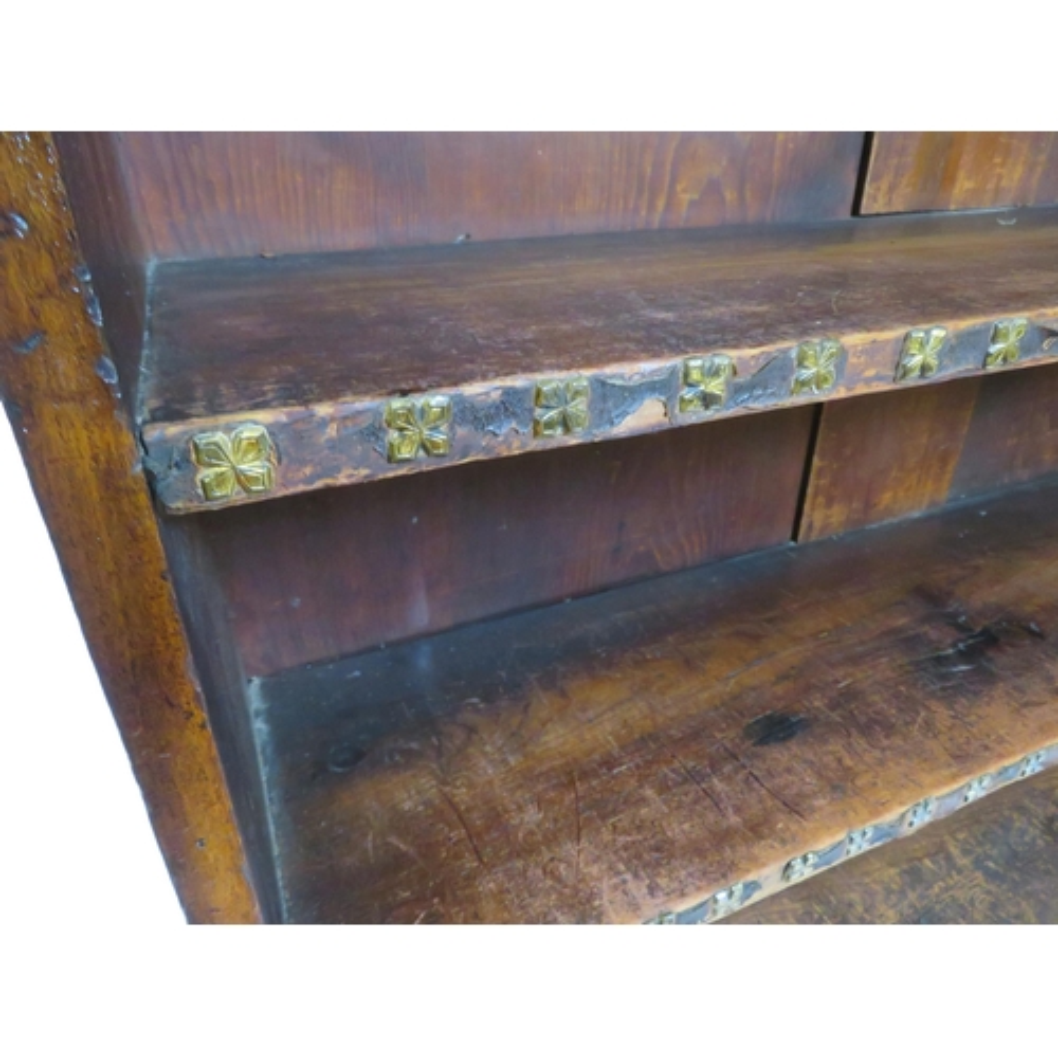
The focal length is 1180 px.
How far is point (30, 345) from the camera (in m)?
0.317
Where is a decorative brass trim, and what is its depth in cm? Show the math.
Position in the image: (233, 462)
Edges: (197, 466), (274, 455)
Apparent size = √((274 - 197)² + (466 - 455)²) = 78 px
Physical size ≈ 2.3 cm
Distance from the camera = focal length · physical size / apparent size = 1180 · 2.3 / 78 = 34.8 cm
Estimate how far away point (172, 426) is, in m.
0.342
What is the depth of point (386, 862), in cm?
50.7
